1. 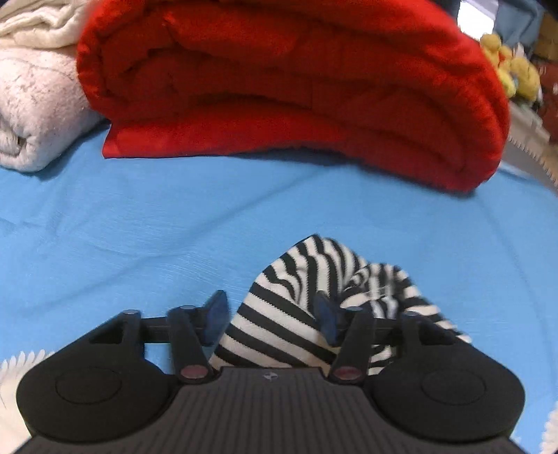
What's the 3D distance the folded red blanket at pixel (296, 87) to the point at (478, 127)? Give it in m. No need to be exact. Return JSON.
{"estimate_m": 0.21}
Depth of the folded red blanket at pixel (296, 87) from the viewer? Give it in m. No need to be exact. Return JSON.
{"estimate_m": 0.22}
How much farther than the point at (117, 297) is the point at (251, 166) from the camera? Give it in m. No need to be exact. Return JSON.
{"estimate_m": 0.12}
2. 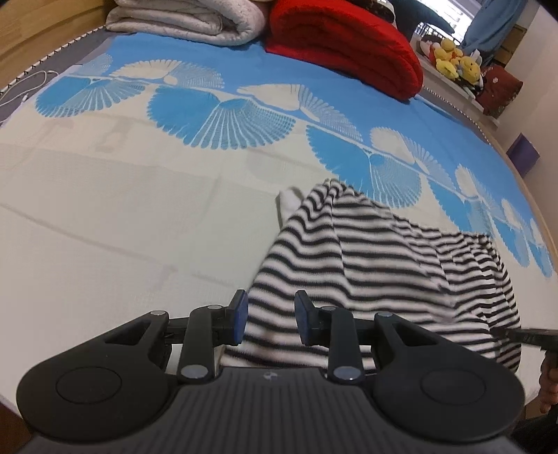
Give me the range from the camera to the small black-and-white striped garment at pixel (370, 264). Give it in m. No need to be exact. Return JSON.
{"estimate_m": 0.26}
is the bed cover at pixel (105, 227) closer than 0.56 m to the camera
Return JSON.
{"estimate": true}
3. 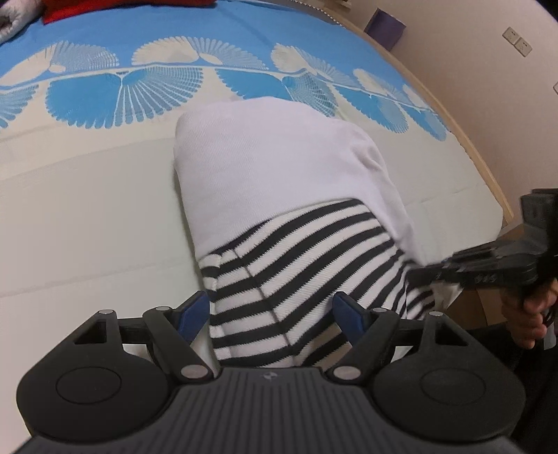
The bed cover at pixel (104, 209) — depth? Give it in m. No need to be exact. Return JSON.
{"estimate_m": 0.21}
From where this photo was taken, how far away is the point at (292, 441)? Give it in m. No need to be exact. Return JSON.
{"estimate_m": 0.04}
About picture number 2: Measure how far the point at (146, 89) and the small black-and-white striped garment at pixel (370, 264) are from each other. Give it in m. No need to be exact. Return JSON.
{"estimate_m": 0.49}
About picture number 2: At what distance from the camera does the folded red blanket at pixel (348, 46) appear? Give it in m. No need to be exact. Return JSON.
{"estimate_m": 0.64}
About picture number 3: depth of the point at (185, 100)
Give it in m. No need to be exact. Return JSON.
{"estimate_m": 0.33}
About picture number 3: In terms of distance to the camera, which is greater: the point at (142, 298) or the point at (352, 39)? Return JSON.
{"estimate": "point at (352, 39)"}
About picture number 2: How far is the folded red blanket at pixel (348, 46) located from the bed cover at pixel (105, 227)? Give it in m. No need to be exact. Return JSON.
{"estimate_m": 0.82}
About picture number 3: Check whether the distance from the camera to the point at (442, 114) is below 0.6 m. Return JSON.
{"estimate": false}
